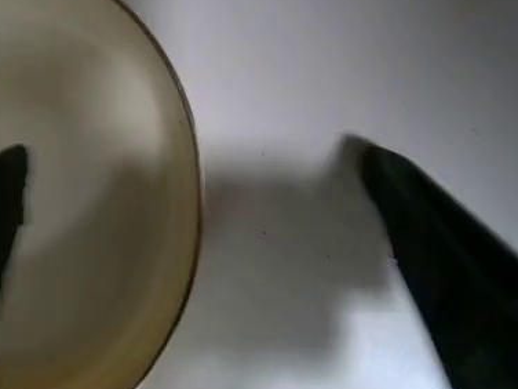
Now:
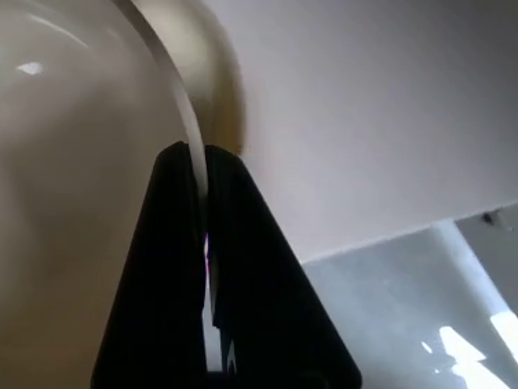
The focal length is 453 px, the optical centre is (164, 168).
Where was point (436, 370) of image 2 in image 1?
out of view
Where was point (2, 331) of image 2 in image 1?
out of view
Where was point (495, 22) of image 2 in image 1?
out of view
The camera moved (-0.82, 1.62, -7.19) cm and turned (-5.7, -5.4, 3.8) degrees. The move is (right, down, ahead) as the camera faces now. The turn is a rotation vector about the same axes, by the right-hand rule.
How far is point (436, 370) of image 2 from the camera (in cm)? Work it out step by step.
In image 1: out of view, so can't triangulate
Depth by eye ≈ 54.3 cm
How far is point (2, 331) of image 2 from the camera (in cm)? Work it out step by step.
In image 1: out of view, so can't triangulate
Depth by eye ≈ 18.1 cm
